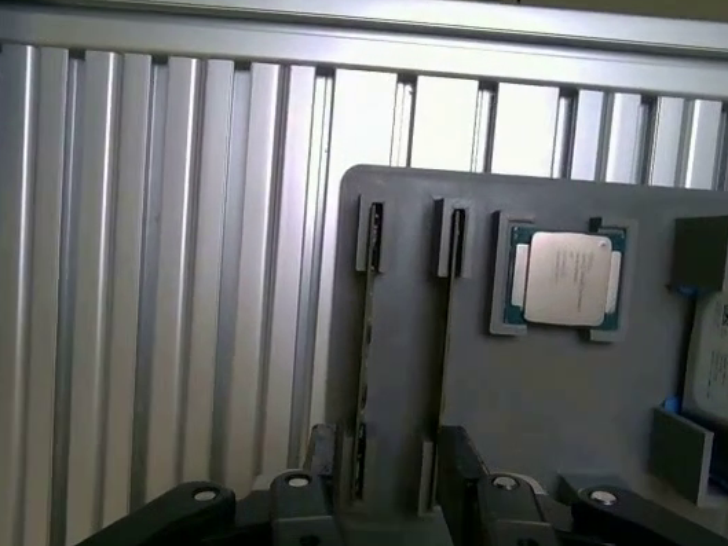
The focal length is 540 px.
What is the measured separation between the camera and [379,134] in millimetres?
266

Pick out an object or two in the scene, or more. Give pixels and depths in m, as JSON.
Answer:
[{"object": "ram", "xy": [369, 348], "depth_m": 0.260}, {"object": "grey holder", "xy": [525, 405], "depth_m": 0.265}, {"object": "processor", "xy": [566, 281], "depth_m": 0.250}]

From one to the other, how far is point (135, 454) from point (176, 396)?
0.037 meters

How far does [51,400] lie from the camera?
26.3 centimetres

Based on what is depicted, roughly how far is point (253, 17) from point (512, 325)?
19.4cm

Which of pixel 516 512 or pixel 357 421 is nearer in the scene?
pixel 516 512

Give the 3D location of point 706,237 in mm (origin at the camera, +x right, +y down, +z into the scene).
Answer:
(150, -16, 241)

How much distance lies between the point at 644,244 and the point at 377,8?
17.1 cm

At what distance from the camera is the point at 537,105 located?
0.268 m

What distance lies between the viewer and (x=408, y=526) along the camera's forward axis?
10.41 inches

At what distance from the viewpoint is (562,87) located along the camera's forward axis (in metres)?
0.270

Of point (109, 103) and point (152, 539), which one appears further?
point (109, 103)

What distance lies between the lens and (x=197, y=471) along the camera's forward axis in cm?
26.7

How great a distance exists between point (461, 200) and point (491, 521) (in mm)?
165

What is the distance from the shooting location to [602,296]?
0.825 feet

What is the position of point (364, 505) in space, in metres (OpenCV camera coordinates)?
(0.000, 0.115, 0.264)

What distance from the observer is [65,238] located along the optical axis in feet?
0.860
